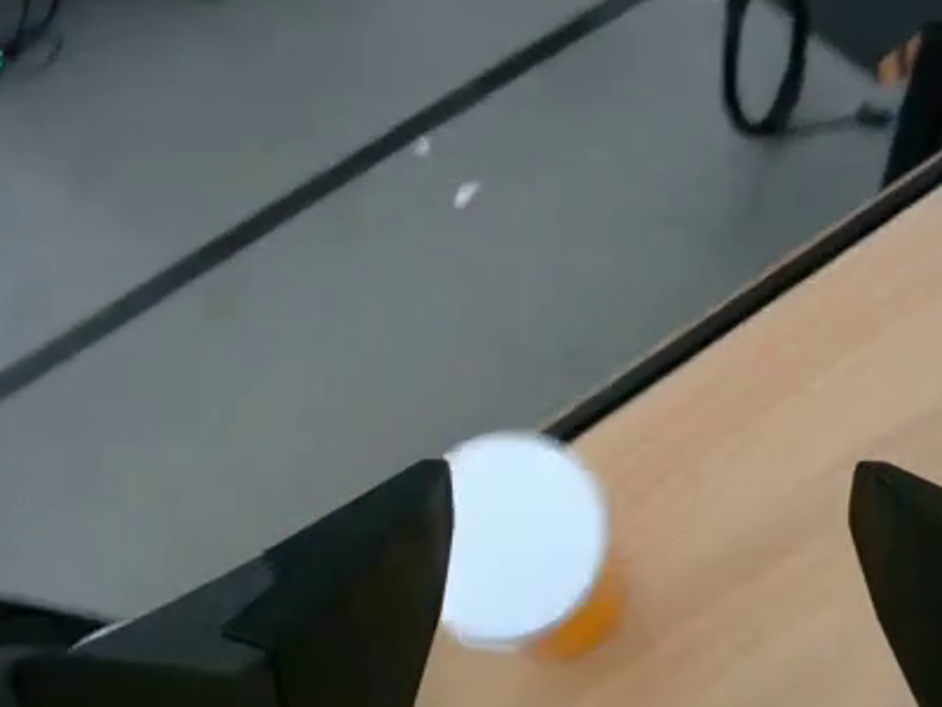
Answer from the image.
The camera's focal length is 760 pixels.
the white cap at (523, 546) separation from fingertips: 2.2 in
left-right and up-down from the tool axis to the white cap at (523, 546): left by 0.9 in / down by 1.3 in
